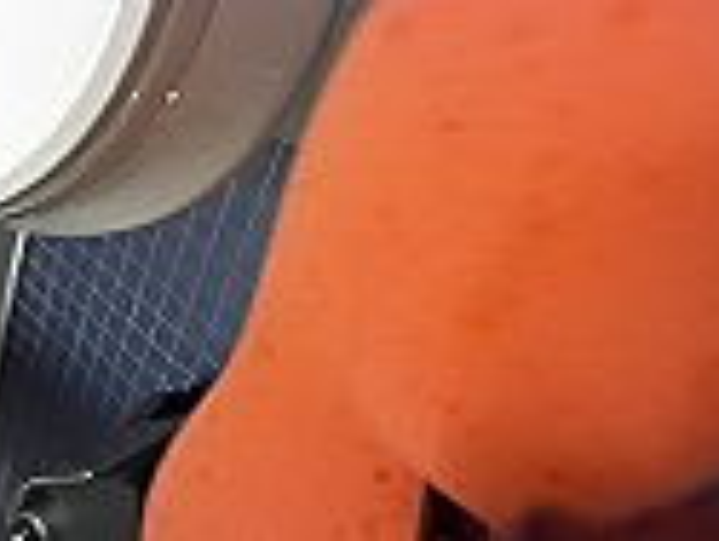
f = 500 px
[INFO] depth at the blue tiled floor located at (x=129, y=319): 89 cm.
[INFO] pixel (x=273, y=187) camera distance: 71 cm.
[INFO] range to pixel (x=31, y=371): 106 cm.
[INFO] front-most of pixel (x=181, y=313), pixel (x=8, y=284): Pixel (x=181, y=313).
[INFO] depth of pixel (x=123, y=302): 90 cm.
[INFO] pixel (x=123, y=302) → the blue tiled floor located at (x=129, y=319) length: 3 cm.
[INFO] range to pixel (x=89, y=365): 97 cm.
